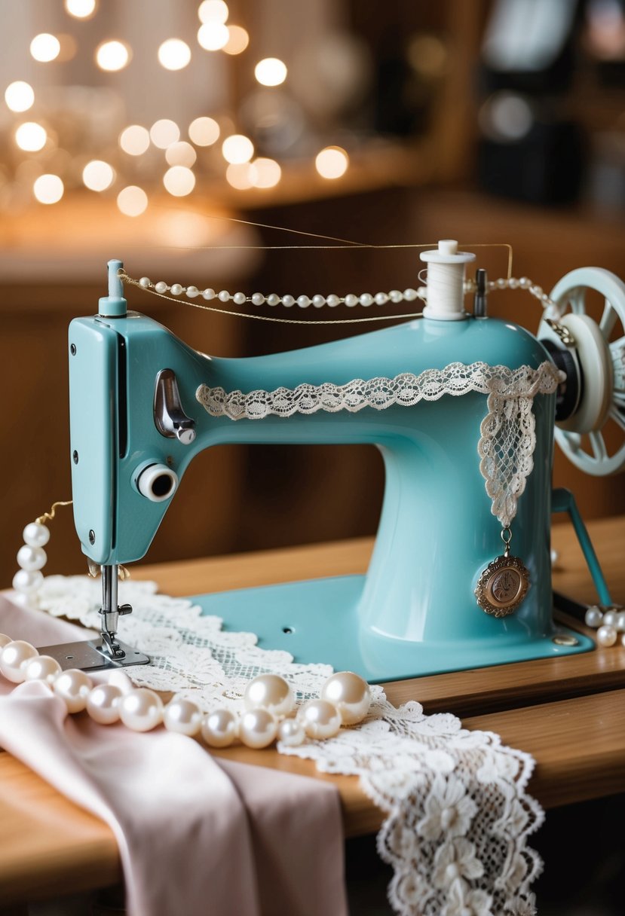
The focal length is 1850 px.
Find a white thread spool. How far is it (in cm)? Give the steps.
Position in the image: (445, 281)
Opposite edges: (443, 321), (447, 238)
Size in pixels = √((447 - 443)² + (321 - 238)²) = 83 px
Actual size ≈ 5.1 cm
Depth = focal length × actual size / size in pixels = 1850 × 5.1 / 83 = 113.7 cm
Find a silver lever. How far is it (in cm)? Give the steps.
Position in the image: (171, 410)
Opposite edges: (160, 370), (183, 444)
Size in pixels = √((183 - 160)² + (444 - 370)²) = 77 px
Actual size ≈ 4.4 cm
Depth = focal length × actual size / size in pixels = 1850 × 4.4 / 77 = 105.7 cm
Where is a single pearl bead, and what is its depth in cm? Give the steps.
Position in the image: (347, 696)
Opposite edges: (334, 674), (362, 719)
Size in pixels = √((362 - 334)² + (719 - 674)²) = 53 px
Actual size ≈ 3.0 cm
Depth = focal length × actual size / size in pixels = 1850 × 3.0 / 53 = 104.7 cm
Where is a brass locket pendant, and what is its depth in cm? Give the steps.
Position in the image: (503, 582)
Opposite edges: (495, 616), (511, 532)
Size in pixels = √((511 - 495)² + (616 - 532)²) = 86 px
Actual size ≈ 5.3 cm
Depth = focal length × actual size / size in pixels = 1850 × 5.3 / 86 = 114.0 cm
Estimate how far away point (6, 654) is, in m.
1.065
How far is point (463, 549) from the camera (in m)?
1.141
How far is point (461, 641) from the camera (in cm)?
114.2
